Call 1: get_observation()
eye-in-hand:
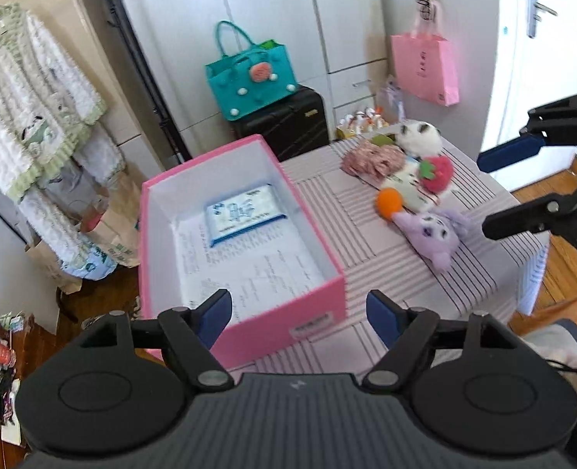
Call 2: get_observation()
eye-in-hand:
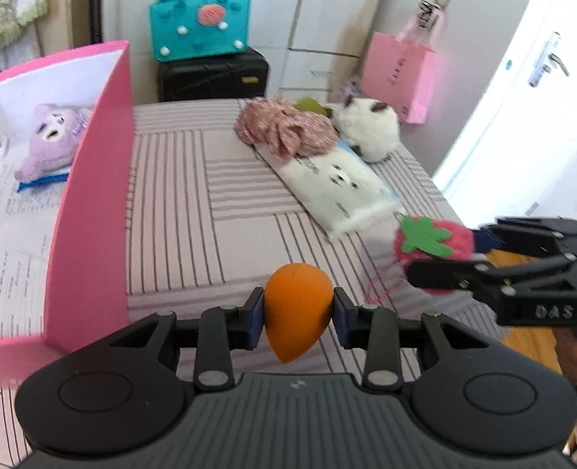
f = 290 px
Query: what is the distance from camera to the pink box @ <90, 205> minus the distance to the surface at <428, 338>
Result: Approx. 42 mm.
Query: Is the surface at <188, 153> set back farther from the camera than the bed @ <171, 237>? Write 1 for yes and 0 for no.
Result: 1
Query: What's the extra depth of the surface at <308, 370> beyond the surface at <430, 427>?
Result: Approx. 138 mm.
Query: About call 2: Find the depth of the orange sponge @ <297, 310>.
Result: Approx. 137 mm.
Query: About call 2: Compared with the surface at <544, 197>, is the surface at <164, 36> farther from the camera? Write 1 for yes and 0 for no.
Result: 0
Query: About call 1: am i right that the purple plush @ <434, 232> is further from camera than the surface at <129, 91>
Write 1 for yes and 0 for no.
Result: 0
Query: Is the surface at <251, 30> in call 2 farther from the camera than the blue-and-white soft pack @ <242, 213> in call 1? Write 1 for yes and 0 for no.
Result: 1
